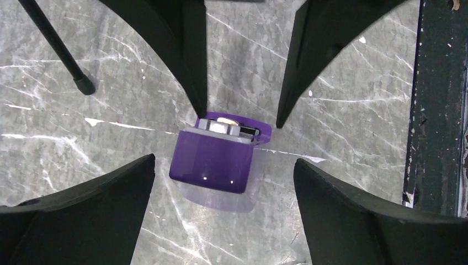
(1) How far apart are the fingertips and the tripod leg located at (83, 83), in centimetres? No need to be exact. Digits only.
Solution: 26
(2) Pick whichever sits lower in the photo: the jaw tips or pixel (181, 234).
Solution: pixel (181, 234)
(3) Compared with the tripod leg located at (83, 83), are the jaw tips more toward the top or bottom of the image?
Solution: bottom
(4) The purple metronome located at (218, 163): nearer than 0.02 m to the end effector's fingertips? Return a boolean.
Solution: false
